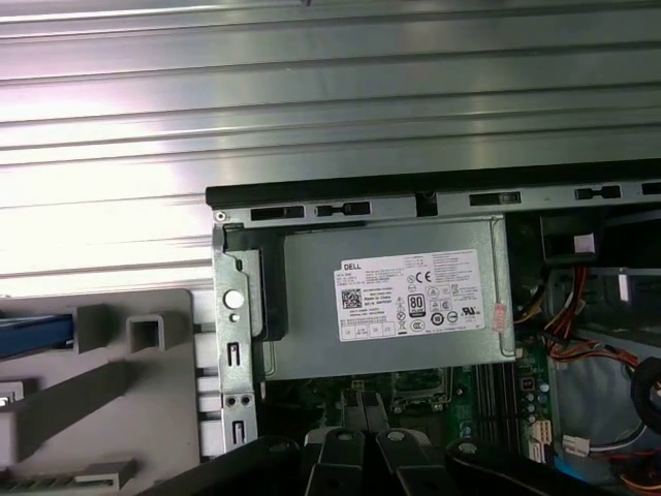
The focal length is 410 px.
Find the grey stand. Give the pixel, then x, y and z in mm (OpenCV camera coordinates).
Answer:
(145, 331), at (-156, 66, 341)

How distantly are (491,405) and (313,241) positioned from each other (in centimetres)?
24.4

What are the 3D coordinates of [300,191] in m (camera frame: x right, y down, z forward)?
(-0.015, -0.031, 0.208)

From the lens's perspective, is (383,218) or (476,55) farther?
(476,55)

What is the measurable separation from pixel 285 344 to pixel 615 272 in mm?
245

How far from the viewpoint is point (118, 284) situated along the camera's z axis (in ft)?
1.221

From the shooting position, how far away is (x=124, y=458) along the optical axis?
0.361 metres

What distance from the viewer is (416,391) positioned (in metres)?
0.351

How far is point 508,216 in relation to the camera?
0.225 metres

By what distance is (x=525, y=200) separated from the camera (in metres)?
0.211

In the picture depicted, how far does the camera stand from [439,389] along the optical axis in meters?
0.351

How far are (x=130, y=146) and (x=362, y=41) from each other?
0.238m

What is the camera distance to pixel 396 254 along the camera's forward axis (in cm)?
21.8

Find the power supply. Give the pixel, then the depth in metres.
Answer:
[398,300], 0.217 metres

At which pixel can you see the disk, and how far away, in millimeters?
(36,331), 291 millimeters

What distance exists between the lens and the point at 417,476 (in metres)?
0.090

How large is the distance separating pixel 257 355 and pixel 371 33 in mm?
323

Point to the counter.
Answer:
[310,102]

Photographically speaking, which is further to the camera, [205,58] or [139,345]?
[205,58]

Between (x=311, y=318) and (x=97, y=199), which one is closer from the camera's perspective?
(x=311, y=318)

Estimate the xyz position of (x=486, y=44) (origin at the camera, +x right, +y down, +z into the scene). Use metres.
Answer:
(0.149, -0.198, 0.385)
